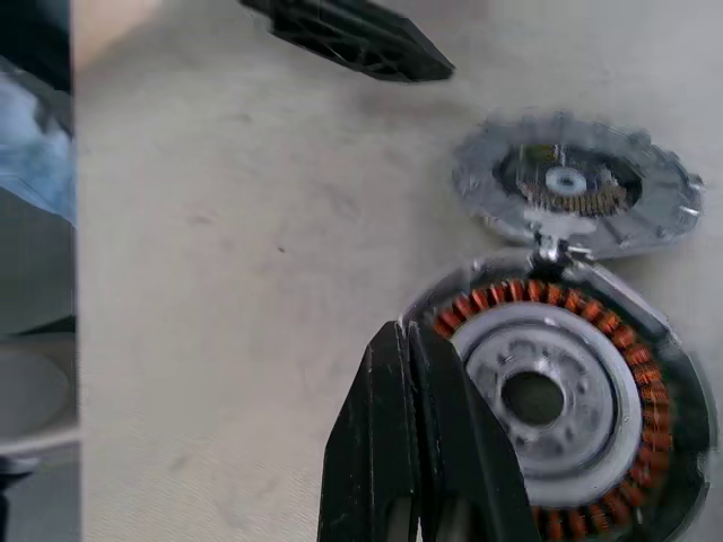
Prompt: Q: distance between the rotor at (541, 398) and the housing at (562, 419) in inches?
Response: 0.3 inches.

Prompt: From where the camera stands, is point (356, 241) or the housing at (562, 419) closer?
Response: The housing at (562, 419).

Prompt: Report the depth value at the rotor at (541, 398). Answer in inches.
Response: 4.7 inches.

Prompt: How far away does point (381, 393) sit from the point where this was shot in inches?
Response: 2.9 inches.

